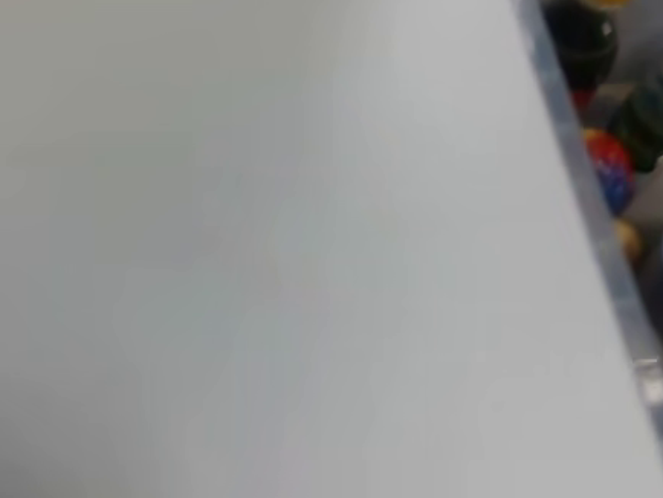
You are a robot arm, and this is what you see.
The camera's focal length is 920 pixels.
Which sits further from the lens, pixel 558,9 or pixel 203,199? pixel 558,9
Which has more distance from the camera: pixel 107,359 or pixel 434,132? pixel 434,132
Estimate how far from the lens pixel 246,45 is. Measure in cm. about 48.1 centimetres
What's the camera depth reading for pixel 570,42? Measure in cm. about 56.2 centimetres
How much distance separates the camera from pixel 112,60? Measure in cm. about 46.4 centimetres
